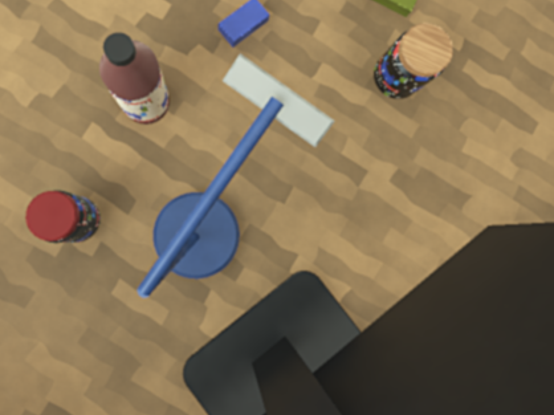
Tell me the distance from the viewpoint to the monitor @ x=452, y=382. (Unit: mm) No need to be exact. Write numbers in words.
three hundred thirty-four millimetres
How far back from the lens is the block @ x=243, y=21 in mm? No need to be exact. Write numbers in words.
six hundred twelve millimetres
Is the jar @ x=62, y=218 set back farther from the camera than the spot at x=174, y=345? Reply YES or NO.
NO
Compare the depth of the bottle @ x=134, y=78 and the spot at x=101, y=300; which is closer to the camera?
the bottle @ x=134, y=78
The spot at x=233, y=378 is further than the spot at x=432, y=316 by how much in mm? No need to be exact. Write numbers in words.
one hundred forty-six millimetres
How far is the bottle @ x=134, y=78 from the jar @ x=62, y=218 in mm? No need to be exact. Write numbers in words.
one hundred seventy-two millimetres
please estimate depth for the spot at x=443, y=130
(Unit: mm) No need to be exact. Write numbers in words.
six hundred sixty millimetres
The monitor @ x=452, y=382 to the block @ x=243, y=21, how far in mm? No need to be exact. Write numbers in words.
four hundred ninety-seven millimetres
